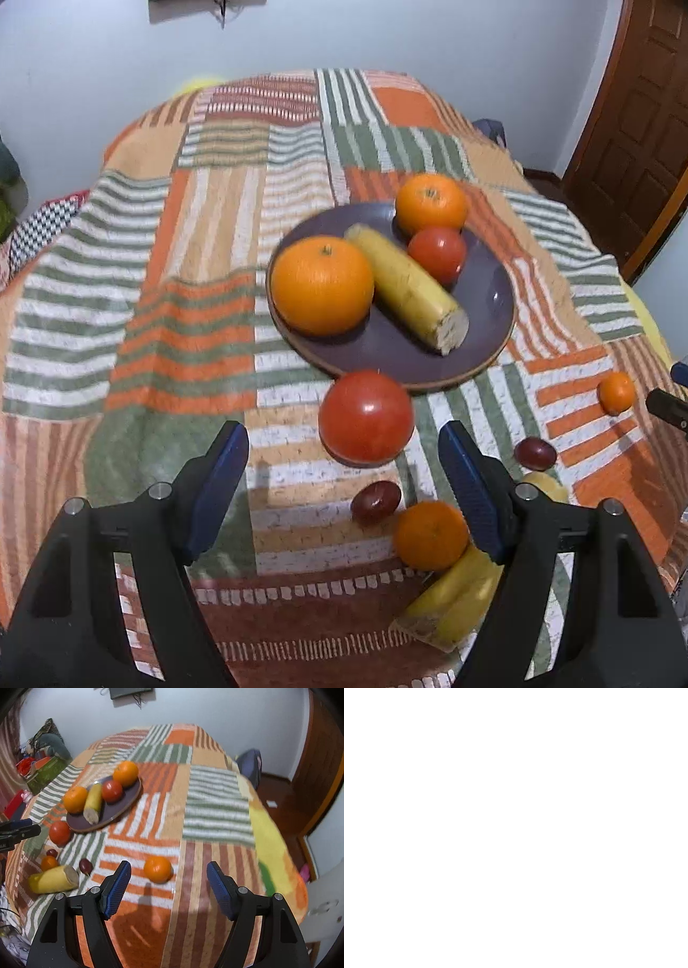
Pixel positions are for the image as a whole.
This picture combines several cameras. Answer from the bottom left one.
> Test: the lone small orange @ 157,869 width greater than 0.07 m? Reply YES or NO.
NO
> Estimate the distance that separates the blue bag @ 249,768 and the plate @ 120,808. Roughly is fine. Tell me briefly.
Around 1.32 m, point to point.
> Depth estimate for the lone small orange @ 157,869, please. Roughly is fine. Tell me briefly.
Roughly 0.15 m from the viewpoint.
